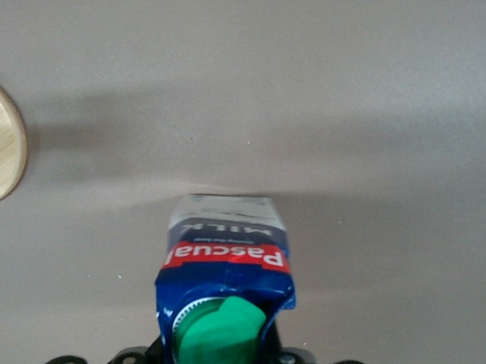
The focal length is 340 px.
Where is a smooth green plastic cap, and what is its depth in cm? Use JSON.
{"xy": [216, 344], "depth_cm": 11.3}
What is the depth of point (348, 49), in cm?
27.0
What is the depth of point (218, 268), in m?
0.128
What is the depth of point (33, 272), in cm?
31.4
